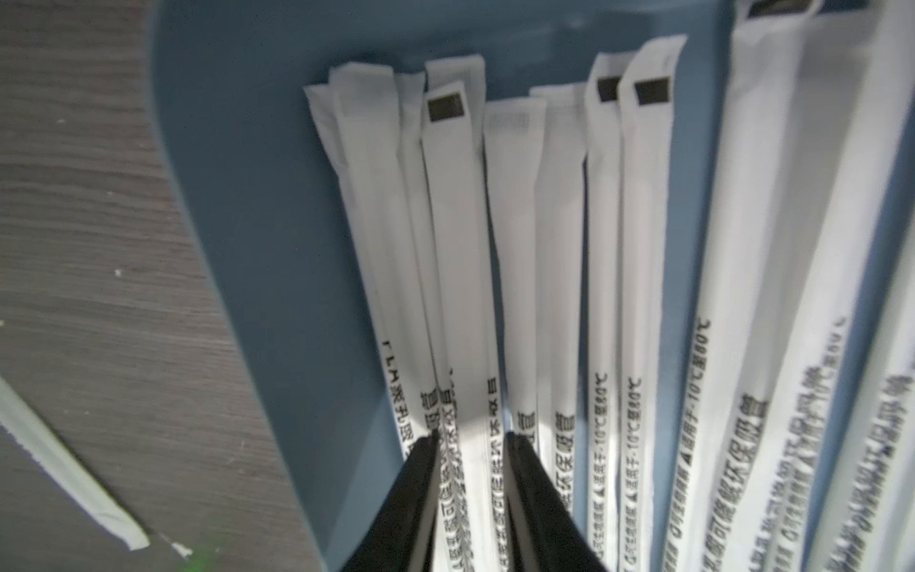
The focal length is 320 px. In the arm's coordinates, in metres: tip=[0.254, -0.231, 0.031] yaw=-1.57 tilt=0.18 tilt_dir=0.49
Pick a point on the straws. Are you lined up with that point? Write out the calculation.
Straws: at (456, 248)
Going straight down, the gripper lands at: (464, 451)
Error right in the image ≈ -0.002 m
Error up in the image ≈ 0.059 m
Image right, in the arm's axes = (cos(yaw), sin(yaw)) = (cos(-1.57), sin(-1.57)) = (0.001, -1.000)
Image up, in the arm's axes = (-sin(yaw), cos(yaw)) = (1.000, 0.001)
Move = error right * image right + error up * image up = -0.002 * (0.001, -1.000) + 0.059 * (1.000, 0.001) = (0.059, 0.002) m
Goal = tip + move = (0.254, -0.231) + (0.059, 0.002) = (0.313, -0.229) m
Distance to move = sqrt(0.059^2 + 0.002^2) = 0.059 m
Lined up (within 0.02 m)? 0.059 >= 0.02, so no
